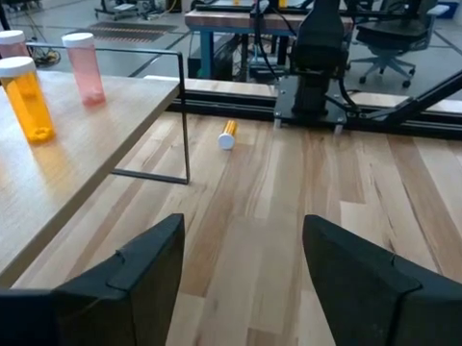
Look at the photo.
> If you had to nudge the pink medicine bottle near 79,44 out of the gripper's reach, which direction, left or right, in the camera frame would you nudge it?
left
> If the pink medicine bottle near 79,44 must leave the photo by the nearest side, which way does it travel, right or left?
left
